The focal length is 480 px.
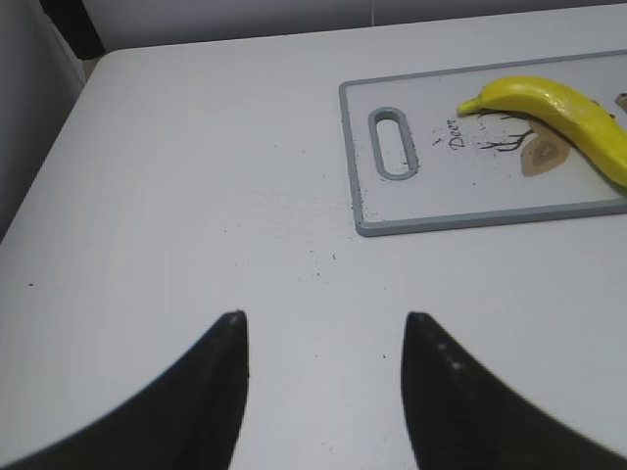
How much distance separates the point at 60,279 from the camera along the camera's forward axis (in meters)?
0.426

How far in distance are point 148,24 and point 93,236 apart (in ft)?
1.227

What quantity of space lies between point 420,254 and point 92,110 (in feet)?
1.436

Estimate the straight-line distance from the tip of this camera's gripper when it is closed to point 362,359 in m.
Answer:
0.243

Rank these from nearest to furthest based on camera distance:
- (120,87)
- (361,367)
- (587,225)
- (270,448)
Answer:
(270,448), (361,367), (587,225), (120,87)

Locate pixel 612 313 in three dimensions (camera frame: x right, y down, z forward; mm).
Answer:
(217, 69, 356)

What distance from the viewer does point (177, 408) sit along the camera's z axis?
76mm

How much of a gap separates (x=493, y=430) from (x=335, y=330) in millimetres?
303

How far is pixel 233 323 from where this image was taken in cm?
10.8

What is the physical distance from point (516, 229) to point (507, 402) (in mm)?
364

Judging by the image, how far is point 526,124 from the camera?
1.611ft

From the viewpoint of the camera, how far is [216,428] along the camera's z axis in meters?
0.090

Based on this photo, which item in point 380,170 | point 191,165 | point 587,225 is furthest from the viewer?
point 191,165

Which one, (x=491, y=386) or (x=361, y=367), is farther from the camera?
(x=361, y=367)

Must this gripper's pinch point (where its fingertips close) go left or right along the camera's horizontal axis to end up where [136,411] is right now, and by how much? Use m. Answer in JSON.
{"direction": "left", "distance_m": 0.030}

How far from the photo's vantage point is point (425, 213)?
0.430 m

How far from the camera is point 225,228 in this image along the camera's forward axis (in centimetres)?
44.6

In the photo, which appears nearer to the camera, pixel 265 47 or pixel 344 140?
pixel 344 140

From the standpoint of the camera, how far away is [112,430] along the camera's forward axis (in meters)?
0.070

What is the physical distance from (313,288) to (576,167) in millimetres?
268

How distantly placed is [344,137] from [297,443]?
30.8 centimetres

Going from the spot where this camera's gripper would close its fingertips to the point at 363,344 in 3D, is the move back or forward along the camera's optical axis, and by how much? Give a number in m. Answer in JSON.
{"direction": "forward", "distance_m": 0.239}

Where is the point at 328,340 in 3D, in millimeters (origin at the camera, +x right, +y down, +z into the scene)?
(9, 91, 363)

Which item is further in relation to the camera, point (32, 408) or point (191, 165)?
point (191, 165)

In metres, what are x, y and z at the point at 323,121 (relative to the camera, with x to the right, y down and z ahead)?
(0.008, -0.110, 0.534)

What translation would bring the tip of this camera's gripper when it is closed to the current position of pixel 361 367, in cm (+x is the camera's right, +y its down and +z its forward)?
(3.0, 7.4, 22.7)

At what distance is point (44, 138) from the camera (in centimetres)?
60.7
